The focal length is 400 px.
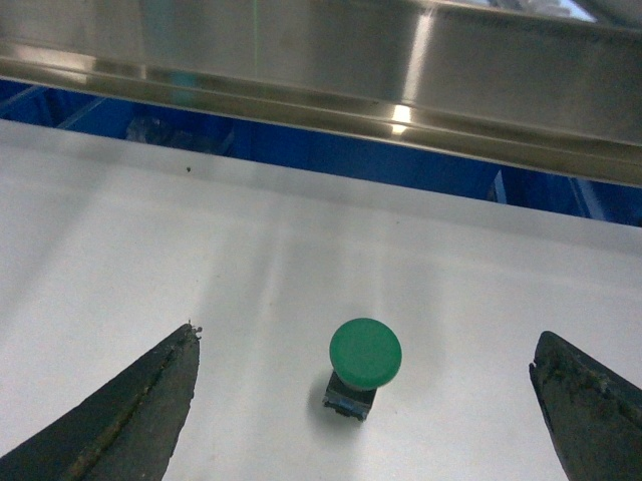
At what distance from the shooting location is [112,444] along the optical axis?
2.59 inches

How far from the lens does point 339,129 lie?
309 mm

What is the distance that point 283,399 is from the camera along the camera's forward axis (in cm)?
26.3

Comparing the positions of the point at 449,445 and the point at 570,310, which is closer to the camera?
the point at 449,445

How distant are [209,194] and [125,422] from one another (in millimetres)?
319

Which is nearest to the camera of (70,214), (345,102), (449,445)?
(449,445)

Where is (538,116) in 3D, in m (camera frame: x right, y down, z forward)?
(0.147, -0.093, 0.282)

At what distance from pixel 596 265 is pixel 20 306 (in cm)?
46.8

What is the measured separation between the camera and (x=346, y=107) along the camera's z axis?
298 millimetres

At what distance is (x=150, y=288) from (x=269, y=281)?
90mm

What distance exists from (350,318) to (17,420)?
0.725 feet

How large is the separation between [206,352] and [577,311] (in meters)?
0.291

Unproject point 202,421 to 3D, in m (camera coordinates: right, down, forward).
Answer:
(-0.079, 0.108, 0.251)

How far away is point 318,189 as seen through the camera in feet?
1.255

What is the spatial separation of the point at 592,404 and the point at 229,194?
0.335 meters

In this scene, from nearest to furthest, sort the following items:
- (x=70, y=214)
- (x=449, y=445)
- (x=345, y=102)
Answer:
(x=449, y=445)
(x=345, y=102)
(x=70, y=214)

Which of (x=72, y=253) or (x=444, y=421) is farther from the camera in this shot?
(x=72, y=253)

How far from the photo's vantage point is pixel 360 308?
310mm

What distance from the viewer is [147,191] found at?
366 mm

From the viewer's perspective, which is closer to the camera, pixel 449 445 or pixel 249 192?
pixel 449 445

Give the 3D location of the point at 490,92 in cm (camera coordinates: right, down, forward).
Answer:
(11.0, -10.7, 27.4)

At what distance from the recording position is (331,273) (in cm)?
32.8

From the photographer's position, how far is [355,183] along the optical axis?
0.391 metres
